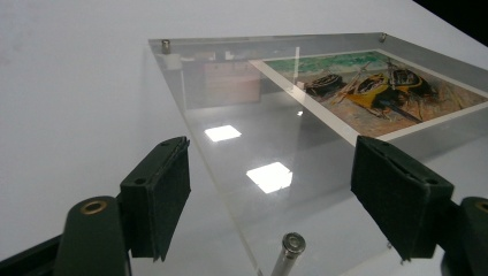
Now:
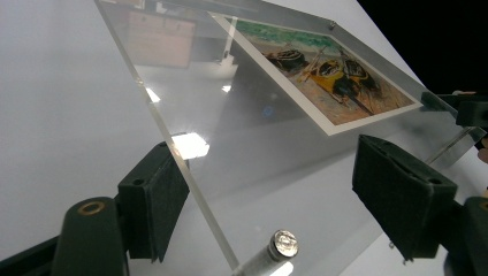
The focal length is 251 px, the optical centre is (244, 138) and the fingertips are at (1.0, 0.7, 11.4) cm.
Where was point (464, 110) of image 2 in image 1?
out of view
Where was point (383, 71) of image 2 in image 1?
[446, 72]
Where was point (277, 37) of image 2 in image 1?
[315, 66]
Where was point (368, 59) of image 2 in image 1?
[426, 63]
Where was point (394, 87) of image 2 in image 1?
[459, 88]
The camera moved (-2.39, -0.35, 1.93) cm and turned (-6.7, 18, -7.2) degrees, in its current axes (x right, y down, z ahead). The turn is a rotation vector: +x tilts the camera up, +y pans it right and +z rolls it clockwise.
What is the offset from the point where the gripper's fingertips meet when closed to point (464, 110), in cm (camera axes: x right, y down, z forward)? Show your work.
In image 1: out of view, so can't triangulate
Depth by eye ~ 22.8 cm
Right of the camera ~ 20.3 cm
Down from the camera ~ -2.5 cm
Offset = (right, down, depth) - fingertips = (20.3, -2.5, 22.8) - (1.0, 0.7, 11.4) = (19.3, -3.2, 11.4) cm
Between the fingers? no
